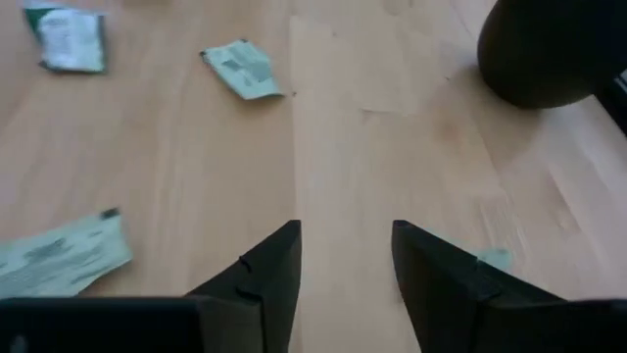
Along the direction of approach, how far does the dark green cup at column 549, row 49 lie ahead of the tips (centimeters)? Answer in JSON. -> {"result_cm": 13.5}
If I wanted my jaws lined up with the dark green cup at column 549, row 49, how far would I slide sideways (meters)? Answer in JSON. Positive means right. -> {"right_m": 0.148}
